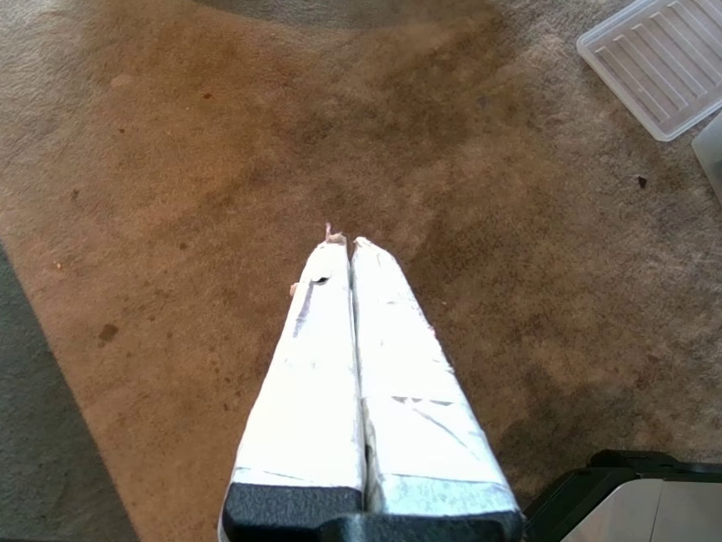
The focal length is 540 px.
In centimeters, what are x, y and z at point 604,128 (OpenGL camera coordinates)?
(31.7, 18.6, -75.4)

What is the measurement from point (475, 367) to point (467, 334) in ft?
0.129

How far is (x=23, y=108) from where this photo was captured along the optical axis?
676 mm

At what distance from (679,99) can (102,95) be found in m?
0.770

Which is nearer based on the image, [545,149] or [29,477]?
[29,477]

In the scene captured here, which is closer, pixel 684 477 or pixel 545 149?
pixel 684 477

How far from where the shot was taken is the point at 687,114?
2.518 ft

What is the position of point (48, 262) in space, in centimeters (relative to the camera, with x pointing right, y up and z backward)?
(-38.7, 1.1, -62.7)

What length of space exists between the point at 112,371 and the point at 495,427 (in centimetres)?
45.0

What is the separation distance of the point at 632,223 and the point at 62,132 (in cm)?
74.3

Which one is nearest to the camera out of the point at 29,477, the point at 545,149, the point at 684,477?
the point at 684,477

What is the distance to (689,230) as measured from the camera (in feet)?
2.387

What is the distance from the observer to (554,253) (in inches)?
27.57

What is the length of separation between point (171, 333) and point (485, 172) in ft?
1.457

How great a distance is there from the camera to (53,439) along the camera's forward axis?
0.576m

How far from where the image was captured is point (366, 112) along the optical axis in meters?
0.725

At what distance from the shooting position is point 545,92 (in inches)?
29.92

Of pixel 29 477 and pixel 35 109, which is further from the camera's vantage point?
pixel 35 109

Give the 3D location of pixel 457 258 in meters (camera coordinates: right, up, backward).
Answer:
(0.116, 0.013, -0.685)

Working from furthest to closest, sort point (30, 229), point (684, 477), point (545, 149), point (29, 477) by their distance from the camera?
point (545, 149)
point (30, 229)
point (29, 477)
point (684, 477)

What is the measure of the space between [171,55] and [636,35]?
0.639m

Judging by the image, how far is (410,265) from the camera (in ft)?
2.199

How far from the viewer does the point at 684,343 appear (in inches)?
27.10
